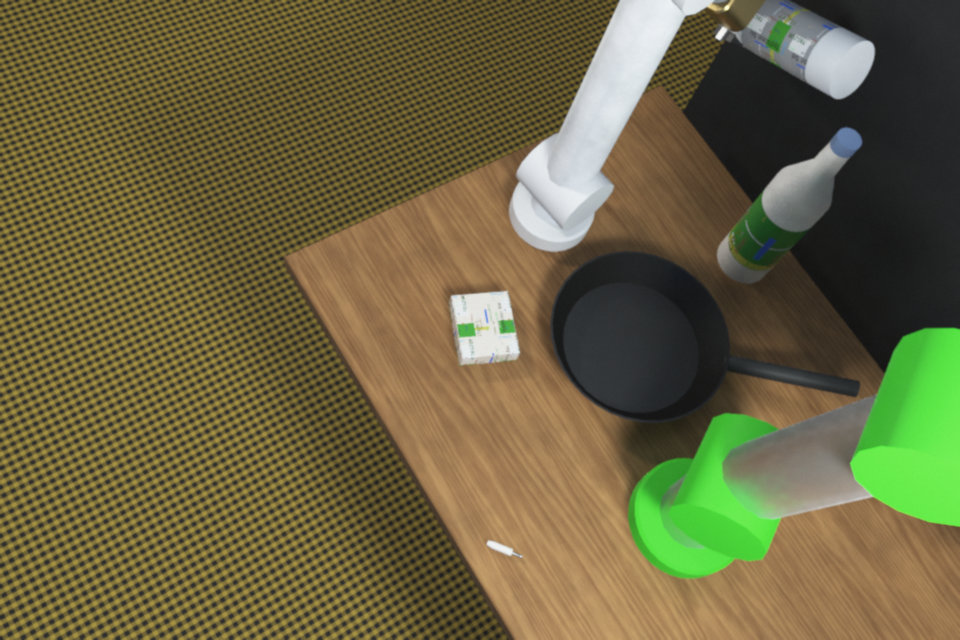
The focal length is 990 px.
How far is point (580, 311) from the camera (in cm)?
131.8
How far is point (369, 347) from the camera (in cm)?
125.2
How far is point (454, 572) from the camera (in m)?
1.995
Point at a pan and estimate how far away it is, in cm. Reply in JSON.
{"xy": [653, 340], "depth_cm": 131.9}
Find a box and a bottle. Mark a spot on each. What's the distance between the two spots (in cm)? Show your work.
Box: pixel (483, 328), depth: about 125.9 cm
Bottle: pixel (785, 211), depth: about 122.1 cm
Offset across the image: about 40.0 cm
Depth offset = 125.9 - 122.1 = 3.8 cm
Distance = sqrt(offset across the image^2 + depth offset^2) = sqrt(40.0^2 + 3.8^2) = 40.2 cm
